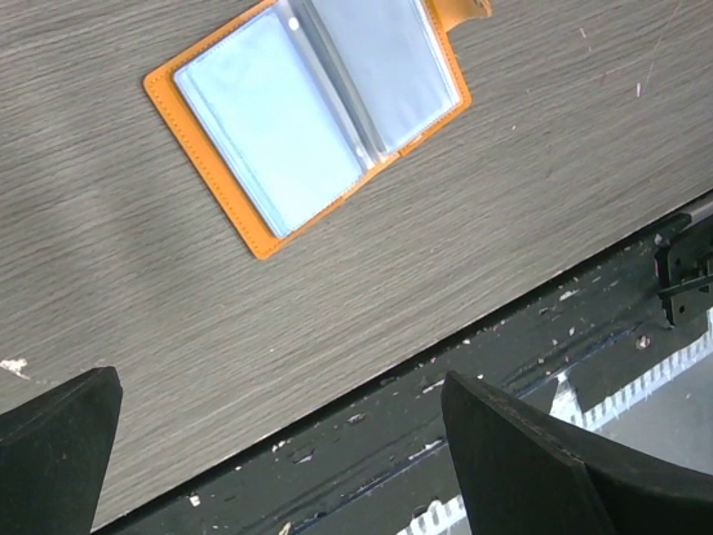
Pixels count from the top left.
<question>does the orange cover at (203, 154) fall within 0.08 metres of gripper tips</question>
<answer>No</answer>
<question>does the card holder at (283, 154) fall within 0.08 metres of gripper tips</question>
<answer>No</answer>
